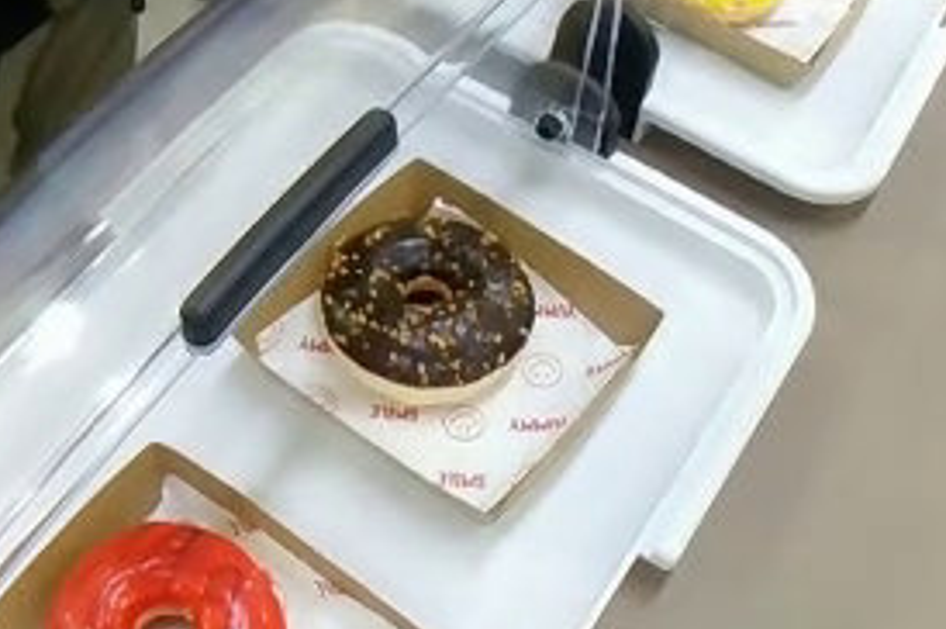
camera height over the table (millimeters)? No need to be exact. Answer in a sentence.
The camera is at 481mm.
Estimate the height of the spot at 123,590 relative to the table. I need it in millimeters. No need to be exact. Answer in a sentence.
Its height is 35mm.
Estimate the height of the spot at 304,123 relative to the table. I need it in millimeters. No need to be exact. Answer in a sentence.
Its height is 173mm.
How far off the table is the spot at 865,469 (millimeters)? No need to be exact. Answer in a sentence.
Its height is 0mm.
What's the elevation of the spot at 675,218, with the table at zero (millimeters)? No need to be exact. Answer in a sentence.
Its height is 20mm.
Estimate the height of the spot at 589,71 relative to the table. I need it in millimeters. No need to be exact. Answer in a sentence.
It's 69mm up.
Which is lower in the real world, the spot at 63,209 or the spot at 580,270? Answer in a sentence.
The spot at 580,270 is lower.
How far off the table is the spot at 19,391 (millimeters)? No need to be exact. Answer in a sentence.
Its height is 162mm.
